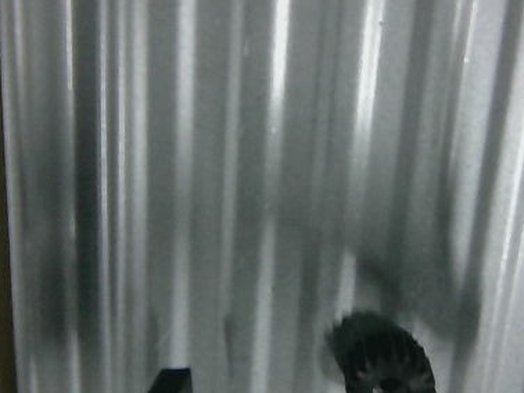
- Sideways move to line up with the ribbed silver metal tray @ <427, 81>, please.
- Right 1.4 cm.
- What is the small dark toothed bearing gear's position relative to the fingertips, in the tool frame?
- Right 0.6 cm, then up 0.7 cm, then back 0.6 cm.
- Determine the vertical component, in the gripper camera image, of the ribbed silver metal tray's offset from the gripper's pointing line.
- Up 7.5 cm.
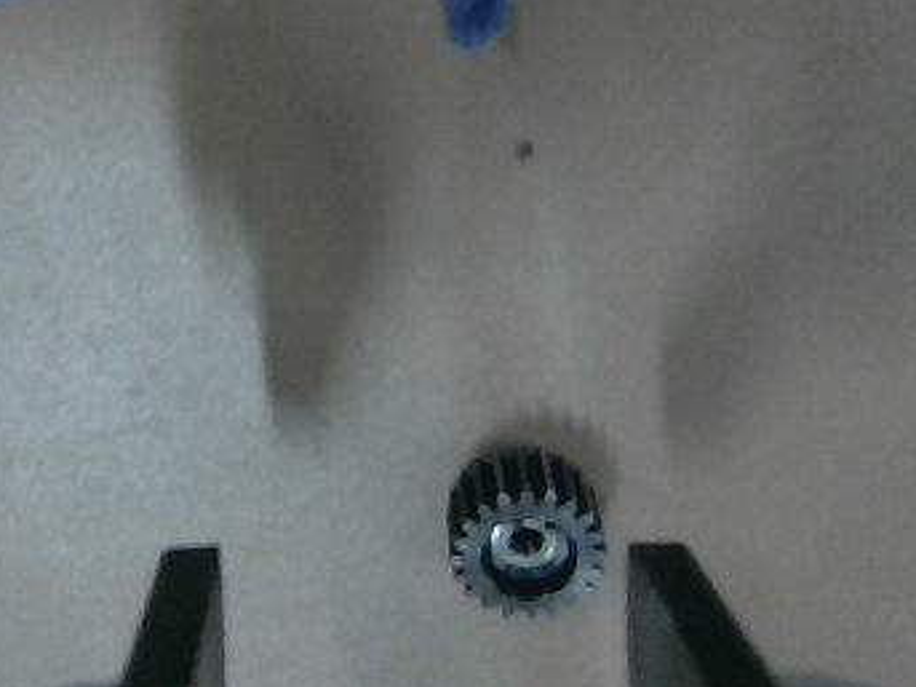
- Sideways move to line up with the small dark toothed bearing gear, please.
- Right 1.5 cm.
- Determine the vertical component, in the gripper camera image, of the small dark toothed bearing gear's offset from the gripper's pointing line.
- Up 0.8 cm.
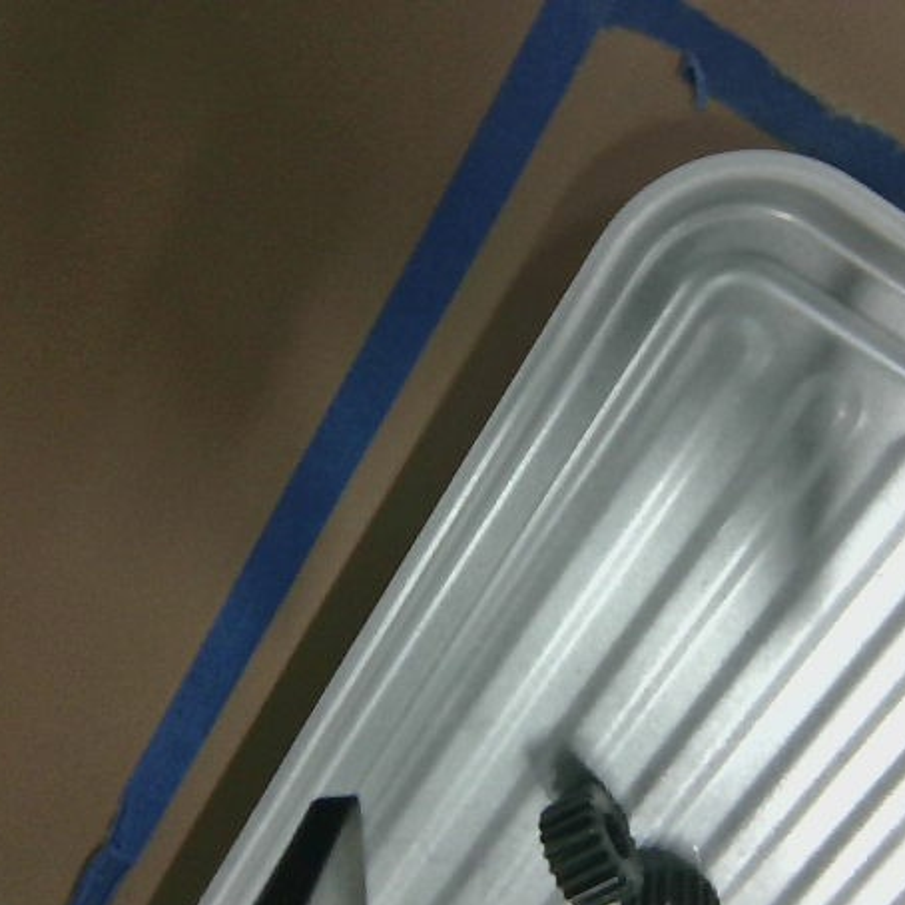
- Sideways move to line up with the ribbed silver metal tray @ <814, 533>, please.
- Right 3.4 cm.
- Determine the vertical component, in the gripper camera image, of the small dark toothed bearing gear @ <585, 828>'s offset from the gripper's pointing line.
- Down 1.1 cm.
